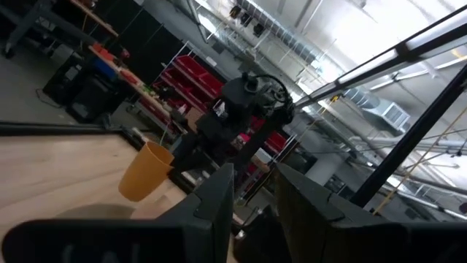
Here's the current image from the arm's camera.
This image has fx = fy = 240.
tool tip to the orange cup at (144, 175), distance please
No need to be exact.
=> The gap from the gripper tips to the orange cup at (144, 175) is around 37cm.
